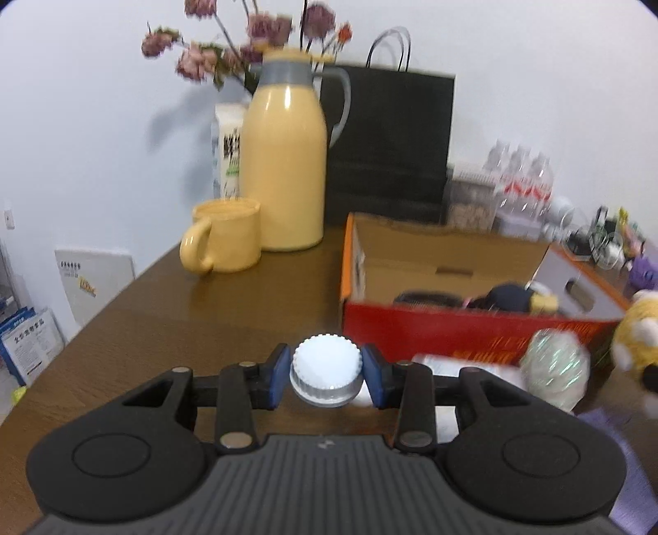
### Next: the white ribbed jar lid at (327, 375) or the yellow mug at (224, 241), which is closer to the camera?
the white ribbed jar lid

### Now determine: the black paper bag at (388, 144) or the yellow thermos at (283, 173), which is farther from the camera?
the black paper bag

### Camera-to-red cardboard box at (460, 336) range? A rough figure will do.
8 inches

